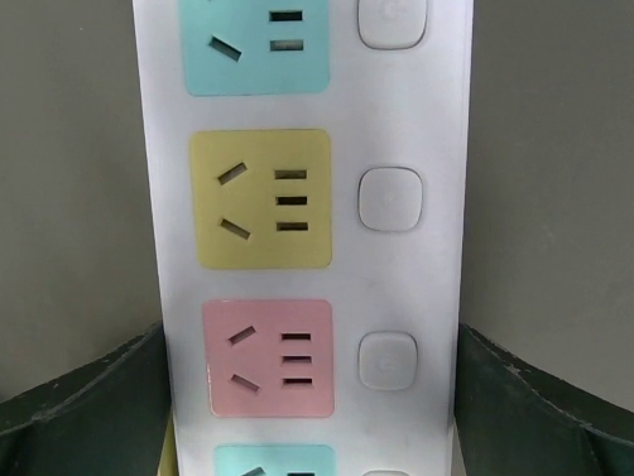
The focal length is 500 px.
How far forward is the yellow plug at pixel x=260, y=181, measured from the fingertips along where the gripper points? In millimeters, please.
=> Still 13 millimeters.
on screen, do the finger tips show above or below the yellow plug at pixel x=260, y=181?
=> In the image, the finger tips are below the yellow plug at pixel x=260, y=181.
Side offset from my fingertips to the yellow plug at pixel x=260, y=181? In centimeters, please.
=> My estimate is 1.2 centimeters to the left.
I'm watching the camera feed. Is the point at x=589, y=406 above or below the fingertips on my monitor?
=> The point at x=589, y=406 appears below the fingertips in the picture.
